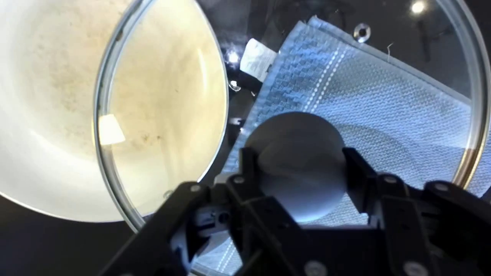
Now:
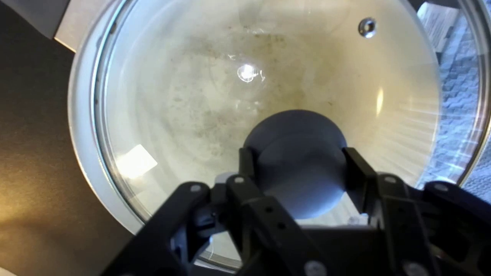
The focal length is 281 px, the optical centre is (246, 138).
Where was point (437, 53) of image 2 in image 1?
[259, 82]
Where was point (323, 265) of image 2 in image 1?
on the gripper
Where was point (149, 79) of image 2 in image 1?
[11, 20]
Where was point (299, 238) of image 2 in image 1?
on the gripper
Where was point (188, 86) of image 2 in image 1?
[51, 40]
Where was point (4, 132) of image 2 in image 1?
out of view
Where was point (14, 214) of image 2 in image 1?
out of view
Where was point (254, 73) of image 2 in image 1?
hidden
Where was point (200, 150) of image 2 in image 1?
[50, 102]
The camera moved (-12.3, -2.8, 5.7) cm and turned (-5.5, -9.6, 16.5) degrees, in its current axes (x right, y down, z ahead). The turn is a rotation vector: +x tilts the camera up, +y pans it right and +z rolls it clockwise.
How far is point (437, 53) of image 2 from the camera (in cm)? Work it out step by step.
Match in image 1: (259, 82)
Lens distortion: small
Corrected for the turn = (259, 82) rotated by (5.5, 9.6, -16.5) degrees = (286, 44)
Parallax in x = 286 - 437 = -151 px
Pixels from centre = 286 - 246 = 40 px
Depth = (focal length * move right - pixels from centre * move ahead) / parallax = (281 * (-12.3) - 40 * 5.7) / (-151) = (-3456.3 - 228) / (-151) = -3684.3 / (-151) = 24.4 cm
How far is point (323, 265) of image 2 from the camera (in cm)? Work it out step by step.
Match in image 1: it moves with the camera, so can't triangulate
Depth by eye ~ 7.0 cm
